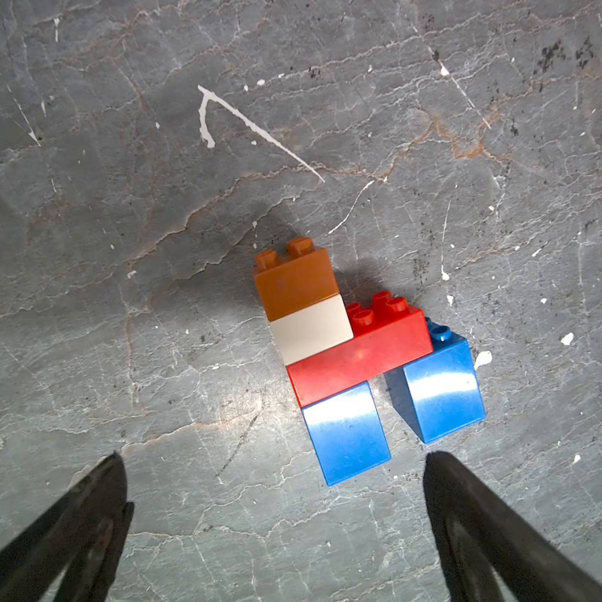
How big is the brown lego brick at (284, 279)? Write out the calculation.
Real size: about 3.1 cm
Opposite edges: (258, 290), (329, 262)
Size in the image = sqrt((329 - 258)^2 + (290 - 262)^2) = 76 px
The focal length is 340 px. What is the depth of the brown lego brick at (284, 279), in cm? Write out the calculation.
Distance from the camera = focal length * real size / size in the image = 340 * 3.1 / 76 = 13.9 cm
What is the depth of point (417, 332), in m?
0.145
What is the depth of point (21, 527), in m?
0.170
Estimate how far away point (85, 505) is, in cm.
7.4
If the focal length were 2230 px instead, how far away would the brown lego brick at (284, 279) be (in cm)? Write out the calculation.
Distance from the camera = focal length * real size / size in the image = 2230 * 3.1 / 76 = 91.0 cm
